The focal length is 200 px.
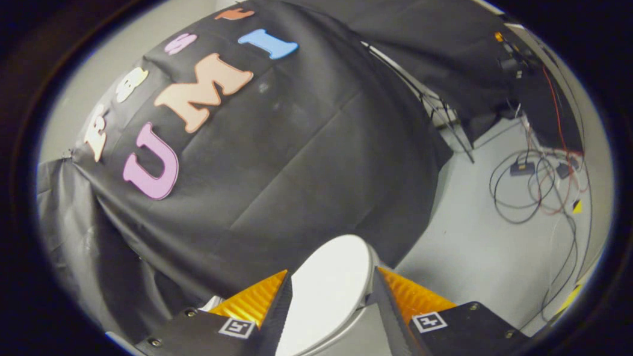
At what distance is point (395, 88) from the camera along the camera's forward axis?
809 millimetres

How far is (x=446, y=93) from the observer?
72.0cm

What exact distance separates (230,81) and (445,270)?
120.8 centimetres

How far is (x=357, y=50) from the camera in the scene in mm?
761

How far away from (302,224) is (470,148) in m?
1.005

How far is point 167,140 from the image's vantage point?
0.635 m

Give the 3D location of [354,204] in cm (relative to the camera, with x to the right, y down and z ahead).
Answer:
(15.0, 11.7, 75.9)

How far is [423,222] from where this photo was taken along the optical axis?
82.6 cm

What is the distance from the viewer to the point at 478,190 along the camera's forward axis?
65.3 centimetres

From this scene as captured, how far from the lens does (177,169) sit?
665mm

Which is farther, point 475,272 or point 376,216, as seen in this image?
point 376,216

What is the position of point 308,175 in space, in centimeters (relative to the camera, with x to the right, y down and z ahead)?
(-3.1, -1.2, 74.3)

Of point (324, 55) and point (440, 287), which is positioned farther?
point (324, 55)

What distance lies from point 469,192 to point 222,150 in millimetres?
1068

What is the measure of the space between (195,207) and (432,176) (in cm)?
109.3

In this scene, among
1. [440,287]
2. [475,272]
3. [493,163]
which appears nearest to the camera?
[475,272]

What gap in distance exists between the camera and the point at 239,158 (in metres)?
0.706

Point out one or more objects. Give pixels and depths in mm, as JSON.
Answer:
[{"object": "black cloth wall", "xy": [302, 153], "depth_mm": 738}]
